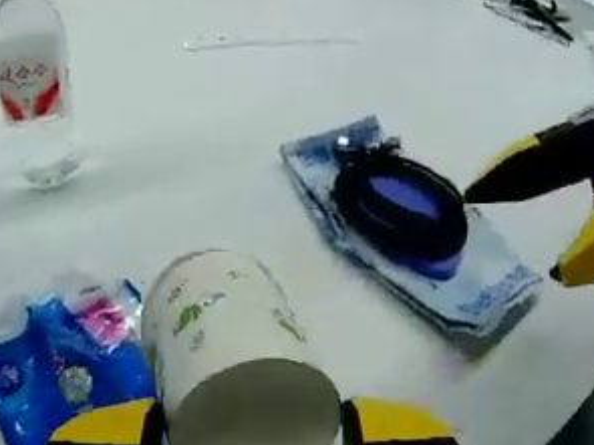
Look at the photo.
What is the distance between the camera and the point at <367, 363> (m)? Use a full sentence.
From the lens, the point at <367, 363> is about 0.231 metres away.
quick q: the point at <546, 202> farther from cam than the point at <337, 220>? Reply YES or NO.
YES
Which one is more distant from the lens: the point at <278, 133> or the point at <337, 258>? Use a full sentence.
Comparing how far the point at <278, 133> and the point at <337, 258> are from the camera, the farther is the point at <278, 133>.
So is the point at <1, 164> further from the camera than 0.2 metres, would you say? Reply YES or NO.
YES
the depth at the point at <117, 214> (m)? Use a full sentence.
Looking through the camera, the point at <117, 214> is about 0.283 metres away.
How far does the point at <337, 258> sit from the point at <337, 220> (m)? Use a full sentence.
Between the point at <337, 220> and the point at <337, 258>, the distance is 0.031 metres.
